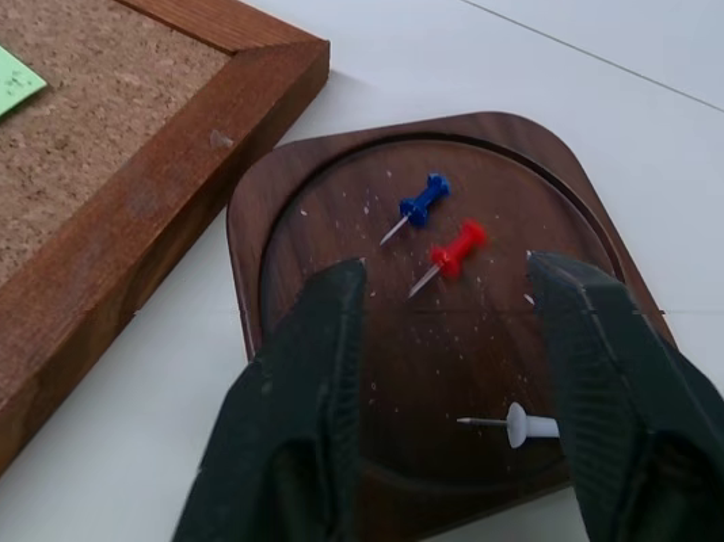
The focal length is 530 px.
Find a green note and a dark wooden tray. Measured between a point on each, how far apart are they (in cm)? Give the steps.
Green note: pixel (3, 81), depth ≈ 12.8 cm
Dark wooden tray: pixel (454, 351), depth ≈ 11.4 cm
Gap in the image plane ≈ 12.5 cm
Depth gap = 12.8 - 11.4 = 1.4 cm
Distance = √(gap in the image plane² + depth gap²) = √(12.5² + 1.4²) = 12.6 cm
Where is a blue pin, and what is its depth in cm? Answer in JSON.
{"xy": [412, 209], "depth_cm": 12.7}
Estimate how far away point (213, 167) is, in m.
0.124
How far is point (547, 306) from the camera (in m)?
0.086
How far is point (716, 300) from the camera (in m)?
0.139
